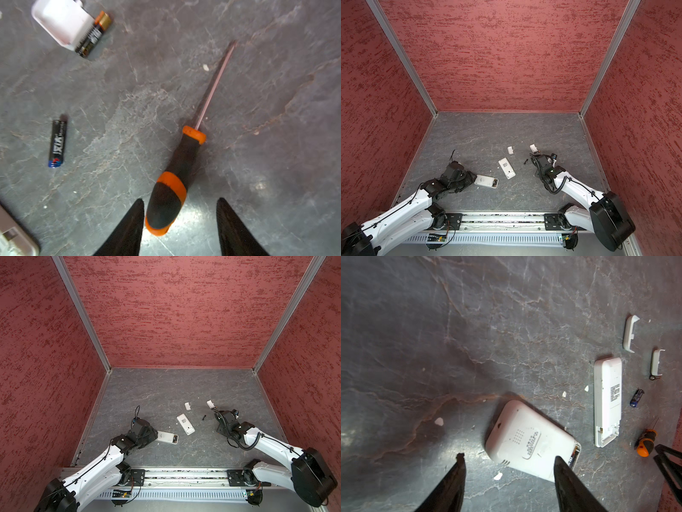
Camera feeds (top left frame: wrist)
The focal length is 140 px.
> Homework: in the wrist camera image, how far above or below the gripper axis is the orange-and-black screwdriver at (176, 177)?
0.6 cm up
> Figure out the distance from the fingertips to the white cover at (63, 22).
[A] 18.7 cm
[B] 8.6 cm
A
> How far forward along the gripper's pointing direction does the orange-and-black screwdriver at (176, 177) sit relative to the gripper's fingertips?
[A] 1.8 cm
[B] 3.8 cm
A
